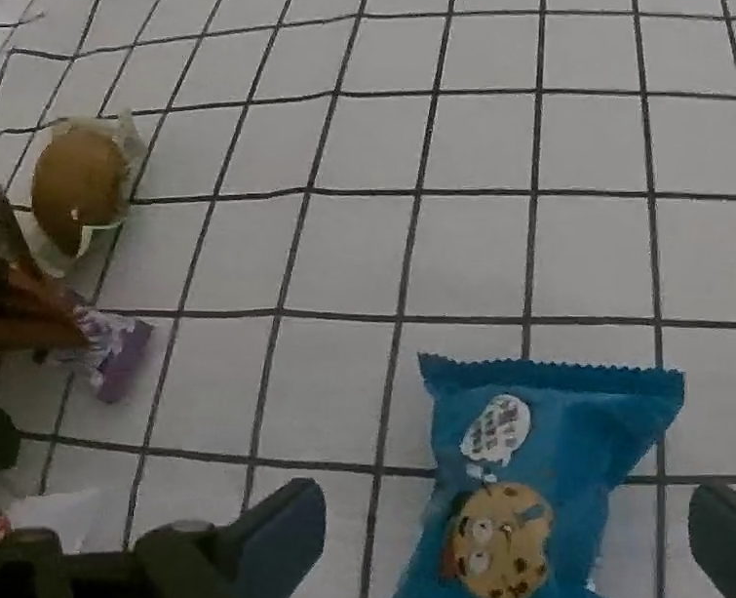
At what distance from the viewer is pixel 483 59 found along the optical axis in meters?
0.270

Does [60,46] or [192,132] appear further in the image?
[60,46]

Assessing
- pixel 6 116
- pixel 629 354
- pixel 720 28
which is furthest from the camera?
pixel 6 116

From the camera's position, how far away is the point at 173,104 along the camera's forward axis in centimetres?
29.8

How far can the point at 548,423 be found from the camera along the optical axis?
155mm

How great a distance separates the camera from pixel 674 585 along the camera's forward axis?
16.4 cm

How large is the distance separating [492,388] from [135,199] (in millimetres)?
171

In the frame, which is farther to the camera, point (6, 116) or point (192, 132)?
point (6, 116)

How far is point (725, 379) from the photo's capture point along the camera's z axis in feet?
0.614

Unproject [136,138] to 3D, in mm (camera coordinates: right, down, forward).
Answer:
(-93, -63, 273)

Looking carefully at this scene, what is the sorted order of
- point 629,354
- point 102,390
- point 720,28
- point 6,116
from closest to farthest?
1. point 629,354
2. point 102,390
3. point 720,28
4. point 6,116

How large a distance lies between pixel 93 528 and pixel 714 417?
190 millimetres

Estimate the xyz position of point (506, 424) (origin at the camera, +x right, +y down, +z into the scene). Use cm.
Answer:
(3.1, 2.8, 15.9)

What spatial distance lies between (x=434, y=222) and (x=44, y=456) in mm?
155

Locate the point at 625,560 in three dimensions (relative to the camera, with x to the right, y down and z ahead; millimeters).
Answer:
(65, 68, 170)

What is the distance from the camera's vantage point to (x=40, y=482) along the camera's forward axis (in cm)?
22.4

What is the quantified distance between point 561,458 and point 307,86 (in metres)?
0.190

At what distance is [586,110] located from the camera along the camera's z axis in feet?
0.807

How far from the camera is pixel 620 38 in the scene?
0.860 feet

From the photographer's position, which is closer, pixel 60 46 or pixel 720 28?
pixel 720 28

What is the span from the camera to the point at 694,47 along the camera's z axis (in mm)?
252

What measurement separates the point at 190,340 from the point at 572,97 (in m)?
0.159

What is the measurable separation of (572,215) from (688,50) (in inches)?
3.73
